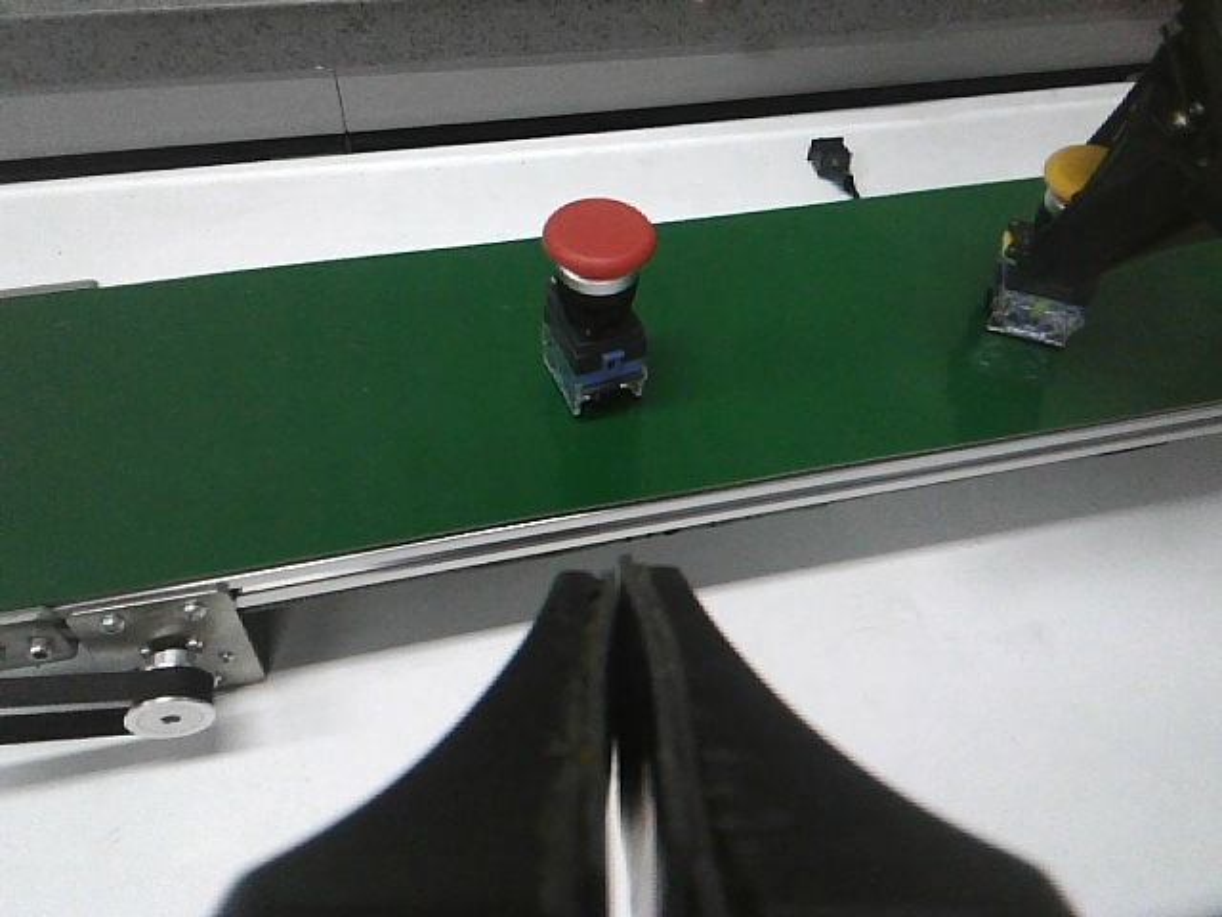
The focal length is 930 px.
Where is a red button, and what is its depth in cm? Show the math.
Position in the image: (596, 237)
Edges: (543, 239), (655, 239)
Size in pixels = 655 - 543 = 112 px
Actual size ≈ 3.6 cm
Distance from the camera = focal length · actual size / size in pixels = 930 · 3.6 / 112 = 29.9 cm
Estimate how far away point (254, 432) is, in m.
0.346
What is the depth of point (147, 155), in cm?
55.4
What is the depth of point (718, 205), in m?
0.556
